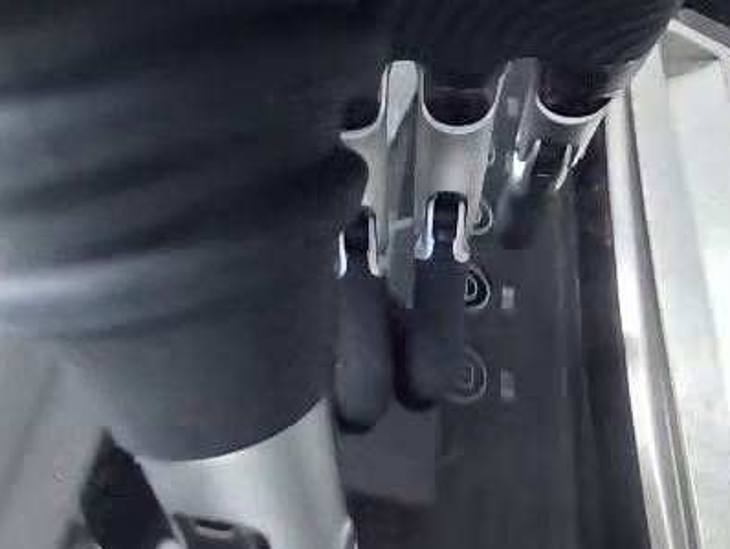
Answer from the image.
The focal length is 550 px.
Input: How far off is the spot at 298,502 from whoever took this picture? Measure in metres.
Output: about 0.065 m
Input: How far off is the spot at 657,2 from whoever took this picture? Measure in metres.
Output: about 0.089 m
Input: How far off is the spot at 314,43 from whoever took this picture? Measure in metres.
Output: about 0.052 m
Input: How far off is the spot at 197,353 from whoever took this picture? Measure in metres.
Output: about 0.057 m
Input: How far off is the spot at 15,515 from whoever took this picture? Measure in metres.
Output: about 0.082 m
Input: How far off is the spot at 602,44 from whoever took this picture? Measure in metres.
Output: about 0.090 m
